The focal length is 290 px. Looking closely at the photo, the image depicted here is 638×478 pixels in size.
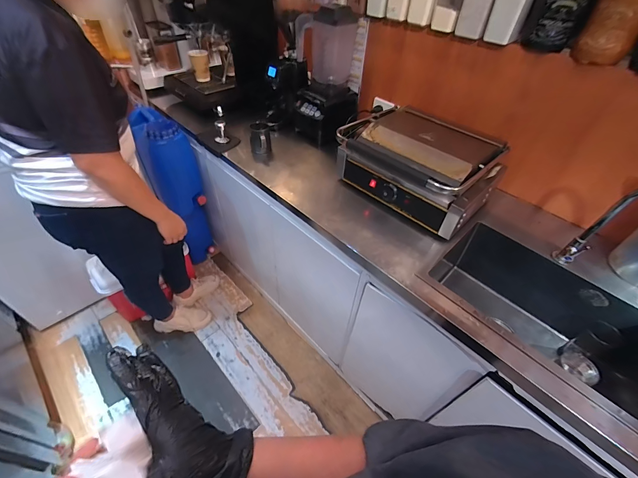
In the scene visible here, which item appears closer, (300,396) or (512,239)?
(512,239)

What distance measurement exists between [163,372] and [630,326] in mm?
1043

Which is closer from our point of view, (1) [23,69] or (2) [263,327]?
(1) [23,69]

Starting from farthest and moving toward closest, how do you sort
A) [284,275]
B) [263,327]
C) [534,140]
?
[263,327] → [284,275] → [534,140]

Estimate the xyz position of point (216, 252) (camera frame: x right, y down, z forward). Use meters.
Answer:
(-0.629, 0.083, 1.799)

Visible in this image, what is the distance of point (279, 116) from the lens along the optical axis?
1.297m

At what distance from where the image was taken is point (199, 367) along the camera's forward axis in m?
1.364

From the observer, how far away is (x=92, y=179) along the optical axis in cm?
75.2

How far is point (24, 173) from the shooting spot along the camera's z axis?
725mm

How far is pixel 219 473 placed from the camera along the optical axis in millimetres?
284

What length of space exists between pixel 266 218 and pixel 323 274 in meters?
0.319

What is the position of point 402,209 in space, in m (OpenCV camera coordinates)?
(0.254, -0.091, 0.898)

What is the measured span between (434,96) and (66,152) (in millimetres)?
1177

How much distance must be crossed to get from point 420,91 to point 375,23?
0.290 m

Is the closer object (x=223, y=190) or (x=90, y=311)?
(x=223, y=190)

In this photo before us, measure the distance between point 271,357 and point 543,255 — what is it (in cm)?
113.9

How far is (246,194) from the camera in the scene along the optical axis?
1.159 metres

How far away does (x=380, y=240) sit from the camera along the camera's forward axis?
1.026 metres

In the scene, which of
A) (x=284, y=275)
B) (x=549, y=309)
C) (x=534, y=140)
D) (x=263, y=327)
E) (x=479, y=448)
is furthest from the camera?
(x=263, y=327)

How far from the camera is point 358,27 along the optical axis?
3.675ft

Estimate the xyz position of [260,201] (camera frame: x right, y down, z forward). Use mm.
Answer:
(-213, -137, 1074)

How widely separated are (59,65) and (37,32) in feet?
0.199

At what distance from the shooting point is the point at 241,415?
1.238 metres
